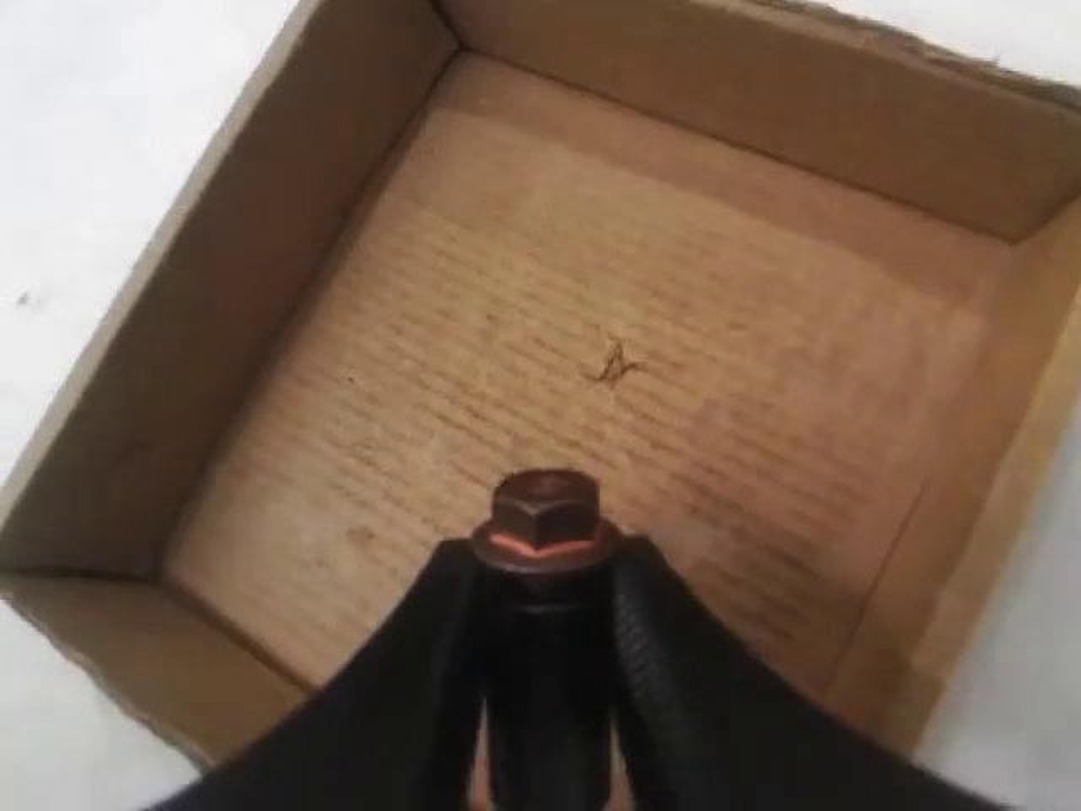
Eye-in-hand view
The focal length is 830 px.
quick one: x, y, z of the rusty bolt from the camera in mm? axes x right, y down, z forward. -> 1, 17, 101
